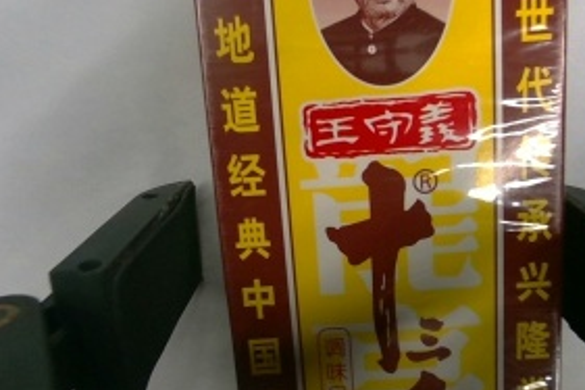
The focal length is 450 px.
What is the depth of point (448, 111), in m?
0.074
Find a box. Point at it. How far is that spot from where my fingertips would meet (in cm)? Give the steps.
Where the fingertips would meet: pixel (363, 211), depth ≈ 11.4 cm
Box: pixel (382, 34), depth ≈ 7.2 cm
Forward = object depth − fingertip depth = 7.2 − 11.4 = -4.2 cm
Right of the fingertips ≈ 0.0 cm
Down from the fingertips ≈ -3.1 cm
Straight-line distance = √(forward² + right² + down²) = √((-4.2)² + 0.0² + (-3.1)²) = 5.2 cm
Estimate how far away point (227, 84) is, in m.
0.074
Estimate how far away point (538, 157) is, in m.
0.074
